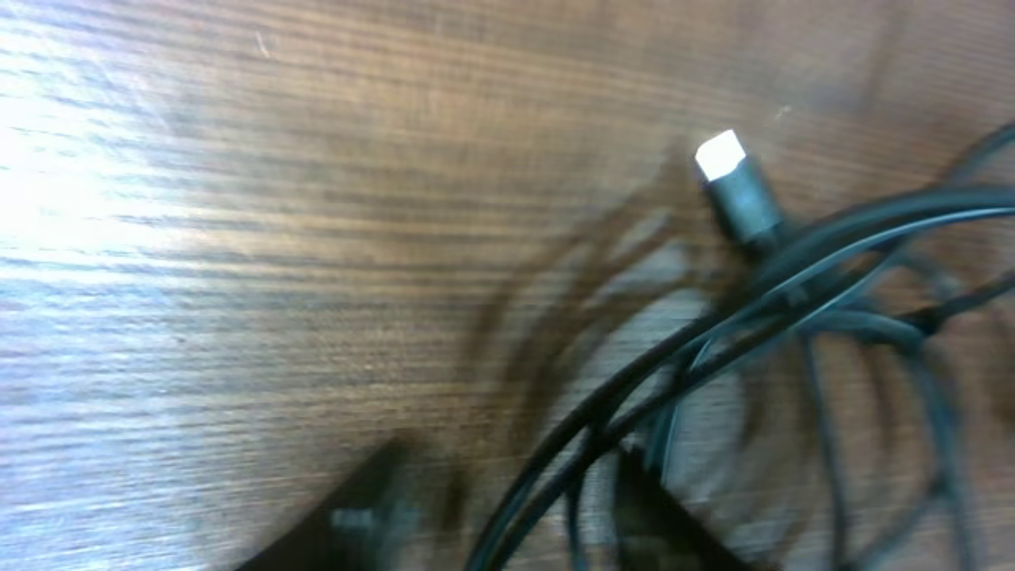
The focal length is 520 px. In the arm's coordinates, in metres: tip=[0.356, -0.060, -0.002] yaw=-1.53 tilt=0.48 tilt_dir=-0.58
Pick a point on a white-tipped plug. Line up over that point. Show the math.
White-tipped plug: at (722, 157)
Spot straight below the gripper: (485, 442)
Offset right in the image: about 0.058 m
Offset up in the image: about 0.063 m
Image right, in the arm's axes = (cos(yaw), sin(yaw)) = (cos(-1.53), sin(-1.53)) = (0.041, -0.999)
Image up, in the arm's axes = (-sin(yaw), cos(yaw)) = (0.999, 0.041)
Move = offset right * image right + offset up * image up = 0.058 * (0.041, -0.999) + 0.063 * (0.999, 0.041) = (0.065, -0.055) m
Target = tip + move = (0.356, -0.060) + (0.065, -0.055) = (0.421, -0.115) m
Length of the move = sqrt(0.065^2 + (-0.055)^2) = 0.085 m
Lined up to begin with (within 0.02 m)? 0.085 >= 0.02, so no
